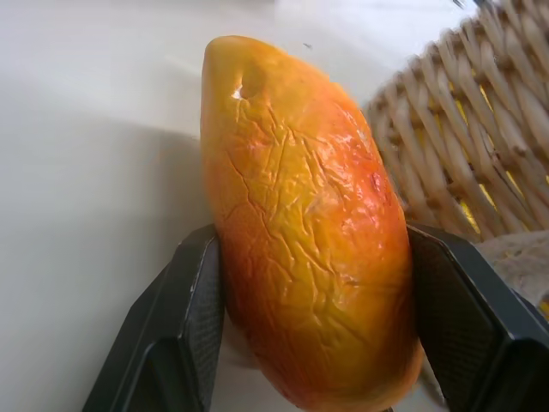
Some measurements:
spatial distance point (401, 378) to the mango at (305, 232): 0.040 meters.
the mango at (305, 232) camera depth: 0.068 meters.
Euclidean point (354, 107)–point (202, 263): 0.058 meters.
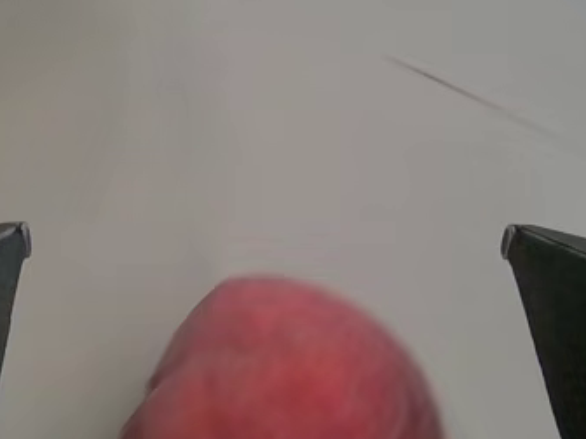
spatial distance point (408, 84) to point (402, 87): 0.005 meters.
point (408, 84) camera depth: 0.272 meters.
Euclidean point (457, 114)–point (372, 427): 0.176 meters.
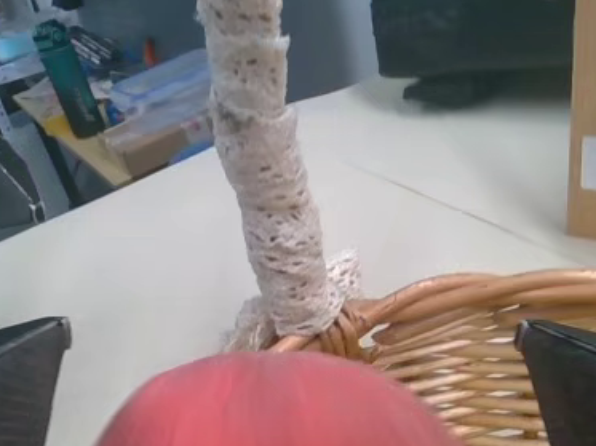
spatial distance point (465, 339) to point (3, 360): 0.144 meters.
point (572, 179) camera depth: 0.361 meters.
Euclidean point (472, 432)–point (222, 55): 0.137 meters.
